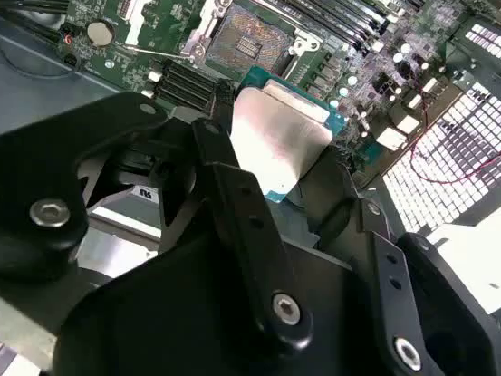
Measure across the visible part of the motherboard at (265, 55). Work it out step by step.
Physical span ≈ 32.6 cm
Opposite edges: (66, 55), (445, 55)
Span in pixels = 445 - 66 = 379 px
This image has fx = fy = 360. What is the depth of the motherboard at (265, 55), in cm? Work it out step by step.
Depth = focal length × physical span / span in pixels = 360 × 32.6 / 379 = 31.0 cm
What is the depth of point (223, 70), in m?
0.315
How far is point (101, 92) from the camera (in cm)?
31.2
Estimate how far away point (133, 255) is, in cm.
40.0
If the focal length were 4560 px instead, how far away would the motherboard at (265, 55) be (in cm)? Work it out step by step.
Depth = focal length × physical span / span in pixels = 4560 × 32.6 / 379 = 392.2 cm
